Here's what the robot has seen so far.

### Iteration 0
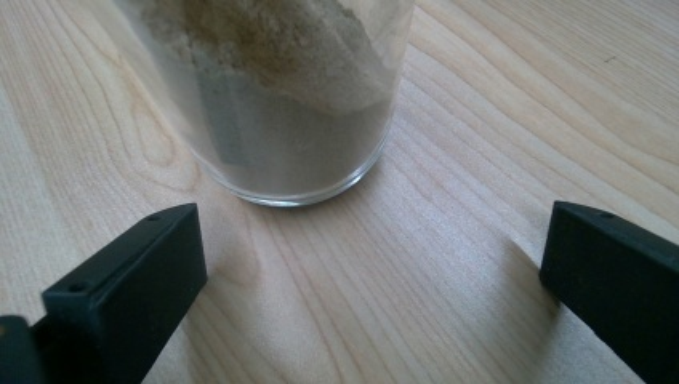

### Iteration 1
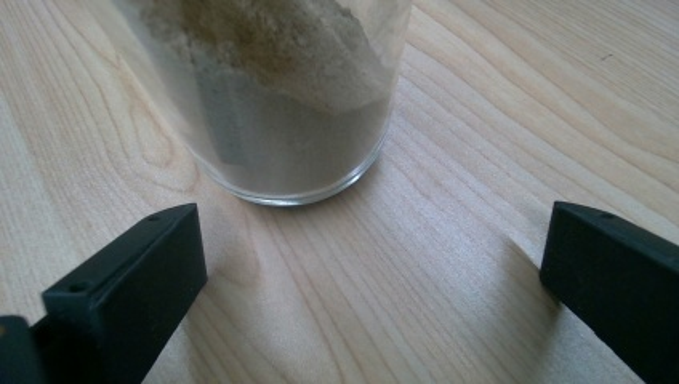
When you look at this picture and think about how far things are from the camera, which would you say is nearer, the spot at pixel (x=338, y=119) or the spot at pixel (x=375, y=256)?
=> The spot at pixel (x=338, y=119).
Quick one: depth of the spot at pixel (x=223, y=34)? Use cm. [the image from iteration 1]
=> 6.8 cm.
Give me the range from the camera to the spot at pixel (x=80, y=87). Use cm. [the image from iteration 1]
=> 17.0 cm.
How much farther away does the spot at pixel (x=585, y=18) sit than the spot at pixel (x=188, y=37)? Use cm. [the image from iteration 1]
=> 12.6 cm.
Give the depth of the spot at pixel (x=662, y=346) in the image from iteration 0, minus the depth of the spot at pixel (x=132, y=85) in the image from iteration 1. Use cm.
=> -10.7 cm.
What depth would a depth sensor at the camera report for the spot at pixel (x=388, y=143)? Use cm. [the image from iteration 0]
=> 15.6 cm.
